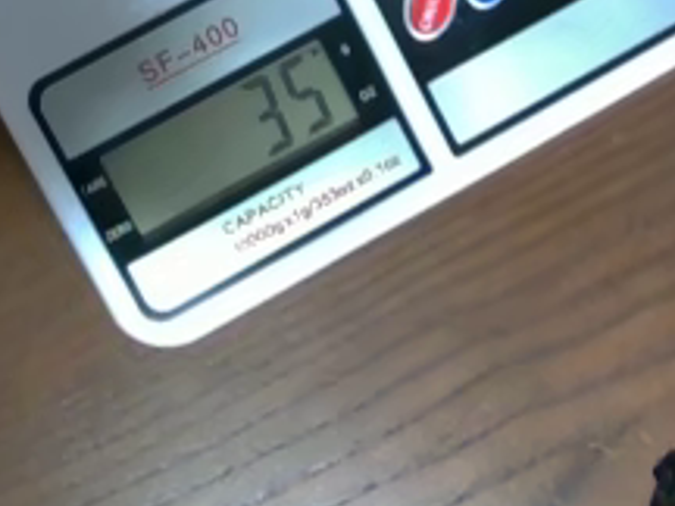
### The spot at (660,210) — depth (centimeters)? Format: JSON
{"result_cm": 24}

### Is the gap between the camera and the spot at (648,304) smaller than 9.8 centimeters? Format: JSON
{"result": false}

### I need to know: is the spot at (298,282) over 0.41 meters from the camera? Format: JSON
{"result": false}

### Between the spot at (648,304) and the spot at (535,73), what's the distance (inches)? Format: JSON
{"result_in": 2}

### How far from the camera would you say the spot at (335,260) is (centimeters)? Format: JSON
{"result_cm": 23}

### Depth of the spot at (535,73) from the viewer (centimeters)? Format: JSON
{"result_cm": 23}

